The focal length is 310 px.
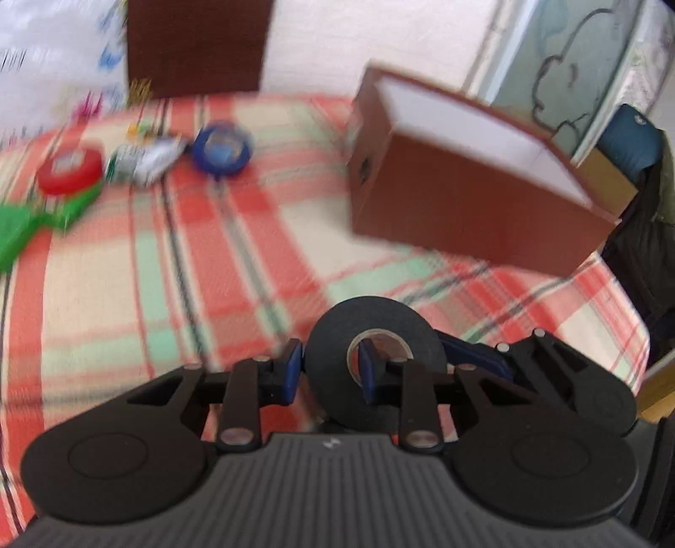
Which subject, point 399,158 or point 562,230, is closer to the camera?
point 399,158

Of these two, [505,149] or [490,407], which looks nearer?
[490,407]

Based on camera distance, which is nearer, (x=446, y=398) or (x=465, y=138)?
(x=446, y=398)

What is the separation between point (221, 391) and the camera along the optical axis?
0.295 ft

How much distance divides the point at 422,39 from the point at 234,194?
51.9 centimetres

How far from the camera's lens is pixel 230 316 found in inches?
7.48

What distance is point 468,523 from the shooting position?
3.5 cm

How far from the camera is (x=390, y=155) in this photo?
19.7 centimetres

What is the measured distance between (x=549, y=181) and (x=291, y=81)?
1.434 feet

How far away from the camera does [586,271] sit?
32.8 cm

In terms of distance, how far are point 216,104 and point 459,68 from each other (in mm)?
546

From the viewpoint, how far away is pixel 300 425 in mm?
155

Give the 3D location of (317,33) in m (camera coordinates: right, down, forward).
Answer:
(-0.019, -0.391, 0.405)

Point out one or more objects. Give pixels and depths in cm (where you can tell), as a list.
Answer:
- brown box (476, 185): 20.8 cm
- green carton (25, 223)
- red tape roll (69, 169): 19.1 cm
- foil packet (143, 158): 22.6 cm
- black tape roll (373, 337)
- blue tape roll (221, 147): 26.7 cm

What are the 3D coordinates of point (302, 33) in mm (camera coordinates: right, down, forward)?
(-43, -383, 396)

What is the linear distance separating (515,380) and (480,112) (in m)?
0.34

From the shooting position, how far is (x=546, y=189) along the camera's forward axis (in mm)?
203

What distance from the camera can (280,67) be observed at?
433 millimetres
